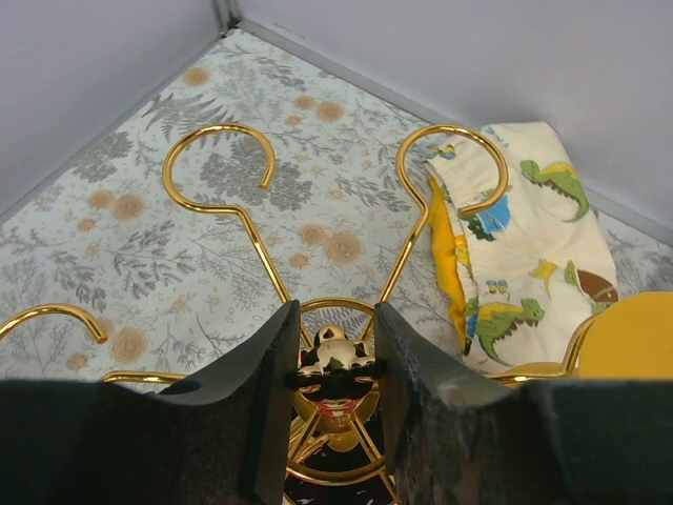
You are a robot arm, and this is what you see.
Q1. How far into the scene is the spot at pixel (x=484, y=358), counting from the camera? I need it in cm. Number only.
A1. 39.3

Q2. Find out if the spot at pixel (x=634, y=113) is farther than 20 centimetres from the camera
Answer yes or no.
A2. Yes

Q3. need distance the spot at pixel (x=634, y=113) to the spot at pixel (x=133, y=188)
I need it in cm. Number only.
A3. 60.3

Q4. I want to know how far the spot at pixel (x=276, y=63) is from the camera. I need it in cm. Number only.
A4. 63.5

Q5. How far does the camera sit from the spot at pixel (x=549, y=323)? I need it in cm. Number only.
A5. 40.9

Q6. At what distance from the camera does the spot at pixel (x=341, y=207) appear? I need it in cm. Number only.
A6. 52.5

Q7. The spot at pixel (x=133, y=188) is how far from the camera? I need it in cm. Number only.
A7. 53.4

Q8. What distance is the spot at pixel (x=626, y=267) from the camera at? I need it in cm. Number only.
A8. 49.3

